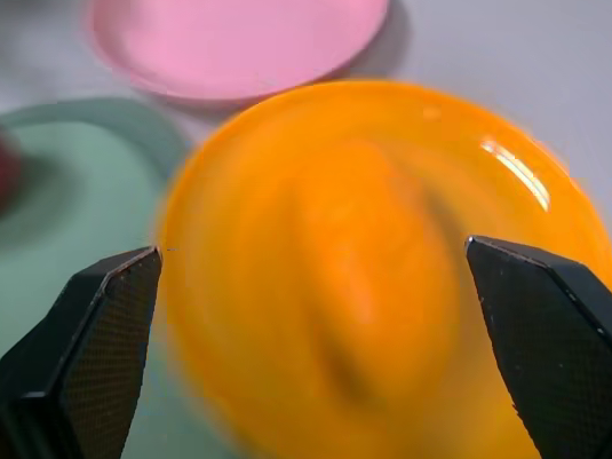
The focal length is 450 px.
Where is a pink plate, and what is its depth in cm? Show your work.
Location: (197, 29)
Edge pixels: (90, 30), (378, 30)
Apparent span = 378 - 90 = 288 px
Real span ~ 18.7 cm
Distance from the camera = focal length * real span / apparent span = 450 * 18.7 / 288 = 29.2 cm
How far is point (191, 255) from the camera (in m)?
0.20
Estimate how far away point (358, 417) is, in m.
0.16
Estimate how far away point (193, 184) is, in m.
0.22
